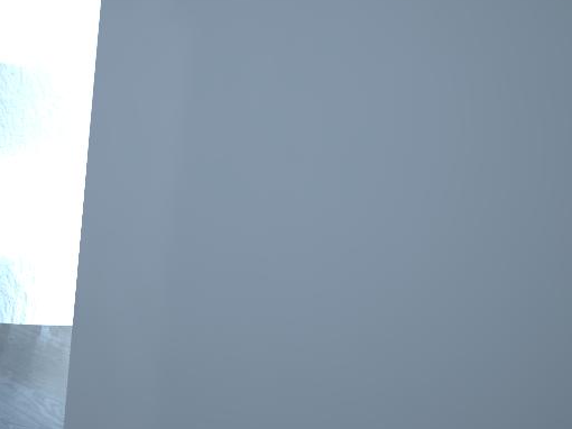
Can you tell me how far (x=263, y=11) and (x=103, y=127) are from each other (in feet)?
0.76

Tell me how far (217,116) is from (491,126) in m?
0.25

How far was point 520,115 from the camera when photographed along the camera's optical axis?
0.49 m

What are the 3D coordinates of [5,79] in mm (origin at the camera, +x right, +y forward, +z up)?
(-1810, 6363, 871)

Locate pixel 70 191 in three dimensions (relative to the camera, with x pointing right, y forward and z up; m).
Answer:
(-1.36, 6.25, 0.15)

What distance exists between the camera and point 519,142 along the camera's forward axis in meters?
0.49

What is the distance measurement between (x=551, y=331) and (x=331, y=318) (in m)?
0.16

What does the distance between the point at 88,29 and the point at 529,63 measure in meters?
7.23

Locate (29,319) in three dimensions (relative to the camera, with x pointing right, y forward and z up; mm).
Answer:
(-1529, 5996, -622)

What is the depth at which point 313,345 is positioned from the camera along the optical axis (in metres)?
0.61

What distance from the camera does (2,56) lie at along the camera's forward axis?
7.03 meters

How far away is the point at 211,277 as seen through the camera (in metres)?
0.71

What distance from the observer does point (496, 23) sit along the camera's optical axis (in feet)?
1.66

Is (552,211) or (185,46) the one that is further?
(185,46)

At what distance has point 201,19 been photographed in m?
0.73

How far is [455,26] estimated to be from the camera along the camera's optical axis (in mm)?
530

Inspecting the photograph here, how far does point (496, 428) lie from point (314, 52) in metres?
0.26

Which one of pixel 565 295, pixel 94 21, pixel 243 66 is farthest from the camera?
pixel 94 21

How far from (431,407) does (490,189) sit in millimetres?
121

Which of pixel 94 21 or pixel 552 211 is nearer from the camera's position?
pixel 552 211

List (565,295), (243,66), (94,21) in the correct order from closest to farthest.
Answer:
(565,295) < (243,66) < (94,21)

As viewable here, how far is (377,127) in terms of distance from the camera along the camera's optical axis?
1.89ft

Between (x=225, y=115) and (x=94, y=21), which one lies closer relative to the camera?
(x=225, y=115)
